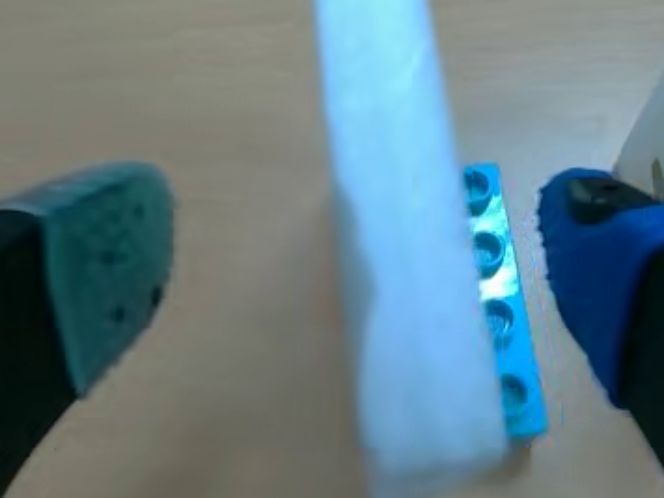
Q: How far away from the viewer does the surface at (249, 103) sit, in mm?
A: Around 213 mm
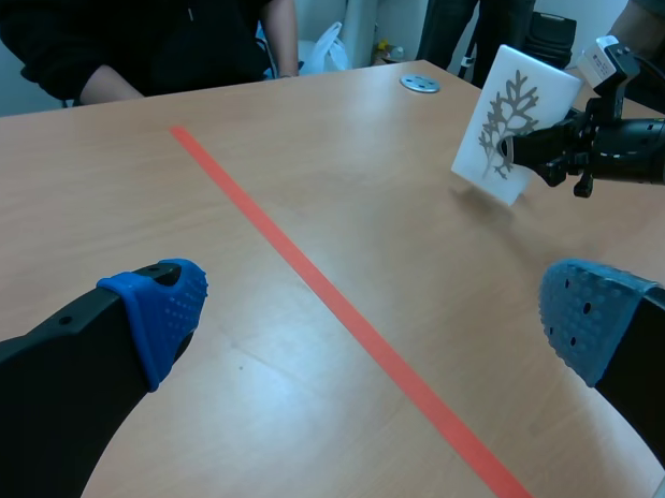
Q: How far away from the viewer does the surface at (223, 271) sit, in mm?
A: Around 380 mm
